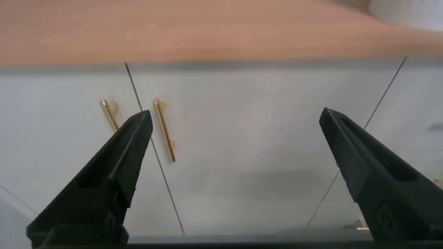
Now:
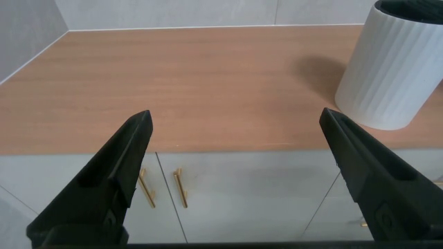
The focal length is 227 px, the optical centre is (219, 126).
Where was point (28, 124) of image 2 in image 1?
out of view
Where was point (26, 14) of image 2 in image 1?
out of view
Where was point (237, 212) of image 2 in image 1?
[241, 178]
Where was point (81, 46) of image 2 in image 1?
out of view
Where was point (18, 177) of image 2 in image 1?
out of view
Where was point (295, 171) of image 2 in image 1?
[323, 99]
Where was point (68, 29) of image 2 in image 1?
out of view
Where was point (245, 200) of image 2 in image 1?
[251, 156]
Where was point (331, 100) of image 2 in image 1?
[367, 11]
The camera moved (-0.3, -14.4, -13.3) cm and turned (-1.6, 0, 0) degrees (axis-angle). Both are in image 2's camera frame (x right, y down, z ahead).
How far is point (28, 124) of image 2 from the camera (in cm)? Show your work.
Same point in image 1: out of view, so can't triangulate
Estimated depth ~ 47.4 cm
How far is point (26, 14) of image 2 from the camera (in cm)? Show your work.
Same point in image 1: out of view, so can't triangulate
Estimated depth ~ 67.3 cm
